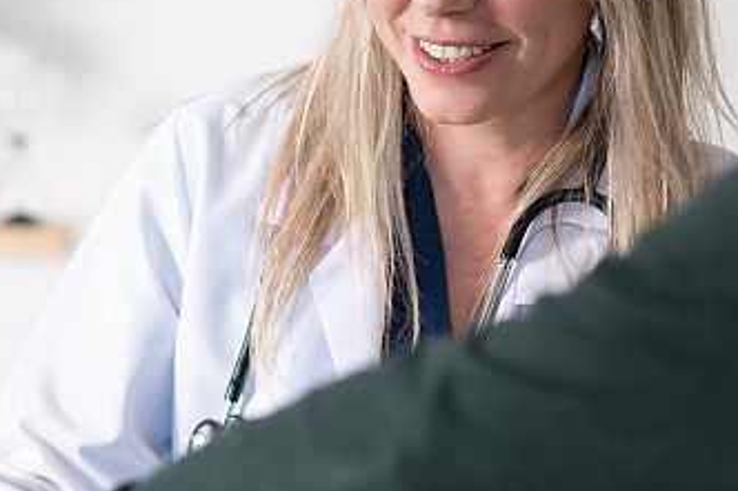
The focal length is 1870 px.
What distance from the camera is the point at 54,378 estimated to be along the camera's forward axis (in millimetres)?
1926

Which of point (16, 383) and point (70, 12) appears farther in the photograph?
point (70, 12)

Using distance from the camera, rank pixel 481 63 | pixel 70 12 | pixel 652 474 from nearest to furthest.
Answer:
1. pixel 652 474
2. pixel 481 63
3. pixel 70 12

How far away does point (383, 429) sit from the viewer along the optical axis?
0.87 meters

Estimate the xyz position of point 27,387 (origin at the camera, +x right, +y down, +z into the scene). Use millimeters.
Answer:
(-351, 146, 1919)

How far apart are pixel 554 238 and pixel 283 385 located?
0.32 meters

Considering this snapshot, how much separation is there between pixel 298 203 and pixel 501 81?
9.6 inches

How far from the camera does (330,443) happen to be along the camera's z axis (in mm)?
886

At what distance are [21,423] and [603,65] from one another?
71 cm

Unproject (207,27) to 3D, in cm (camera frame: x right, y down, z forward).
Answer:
(-30, -40, 345)

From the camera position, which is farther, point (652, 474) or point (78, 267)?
point (78, 267)

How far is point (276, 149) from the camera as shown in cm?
200

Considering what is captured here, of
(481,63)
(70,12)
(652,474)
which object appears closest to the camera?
(652,474)

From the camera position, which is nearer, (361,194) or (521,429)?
(521,429)

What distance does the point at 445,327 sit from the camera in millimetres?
1896

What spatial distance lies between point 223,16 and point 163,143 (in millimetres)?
1480

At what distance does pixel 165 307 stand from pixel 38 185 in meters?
1.58

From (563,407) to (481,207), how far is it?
3.80 ft

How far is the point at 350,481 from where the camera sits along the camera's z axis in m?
0.87

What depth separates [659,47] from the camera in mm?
1956

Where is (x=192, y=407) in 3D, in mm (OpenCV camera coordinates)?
(-182, 167, 1920)

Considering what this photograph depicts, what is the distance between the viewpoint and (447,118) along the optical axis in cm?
191

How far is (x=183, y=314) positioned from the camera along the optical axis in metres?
1.93
